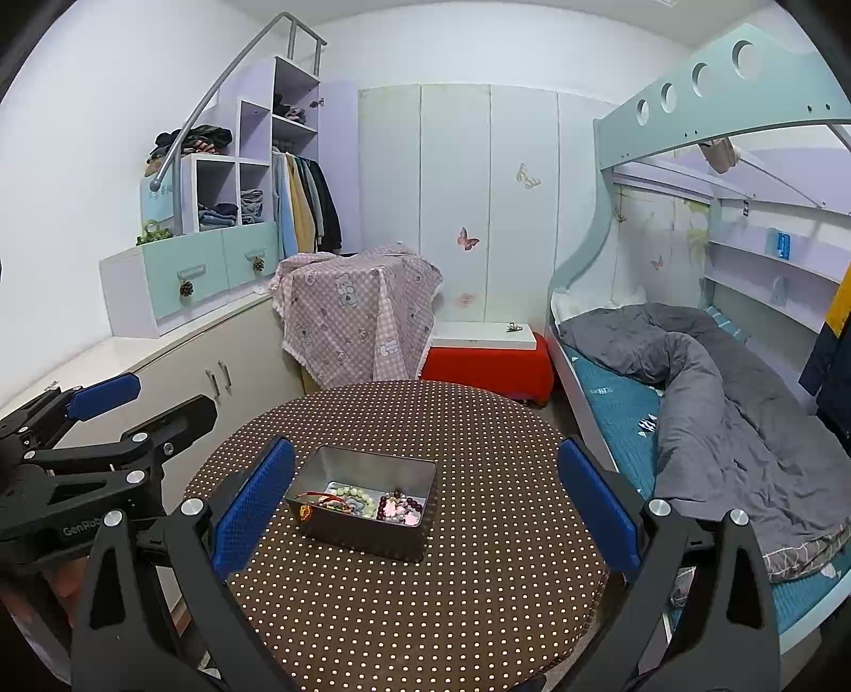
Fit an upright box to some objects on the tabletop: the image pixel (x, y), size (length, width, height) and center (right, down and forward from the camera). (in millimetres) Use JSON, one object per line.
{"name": "gray metal box", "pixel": [415, 477], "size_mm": [167, 104, 56], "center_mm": [-70, 175, 328]}

